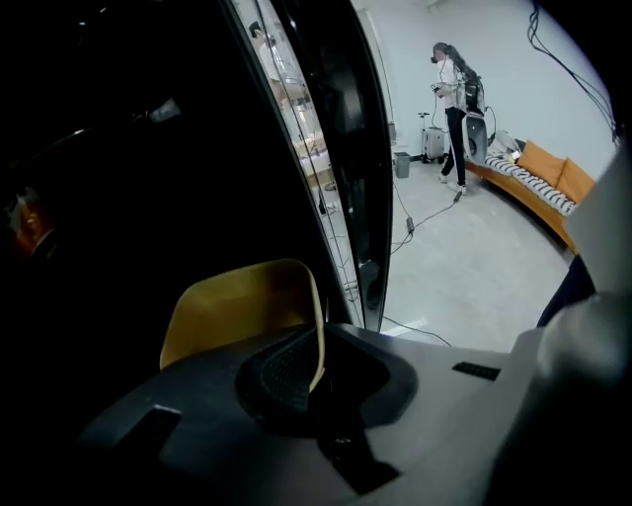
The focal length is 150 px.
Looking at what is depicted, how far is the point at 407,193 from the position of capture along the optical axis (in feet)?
4.598

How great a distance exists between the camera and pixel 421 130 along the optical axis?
5.181 ft

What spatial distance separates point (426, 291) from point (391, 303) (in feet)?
0.713

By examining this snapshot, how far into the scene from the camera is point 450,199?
113.9cm

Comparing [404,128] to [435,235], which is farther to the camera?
[404,128]

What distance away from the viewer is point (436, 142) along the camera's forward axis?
60.77 inches

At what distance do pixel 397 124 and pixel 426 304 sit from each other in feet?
8.077

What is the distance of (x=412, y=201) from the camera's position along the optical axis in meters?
1.289

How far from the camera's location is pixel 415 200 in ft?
4.208

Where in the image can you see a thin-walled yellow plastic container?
(236, 310)

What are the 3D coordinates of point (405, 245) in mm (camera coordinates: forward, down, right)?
(974, -35, 634)

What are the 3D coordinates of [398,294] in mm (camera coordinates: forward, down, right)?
(765, 248, 463)

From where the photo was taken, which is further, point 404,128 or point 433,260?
point 404,128

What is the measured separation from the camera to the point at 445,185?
51.63 inches

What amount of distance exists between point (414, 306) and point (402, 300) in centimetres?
7.2

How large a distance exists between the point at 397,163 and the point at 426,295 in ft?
5.416

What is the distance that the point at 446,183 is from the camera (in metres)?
1.329
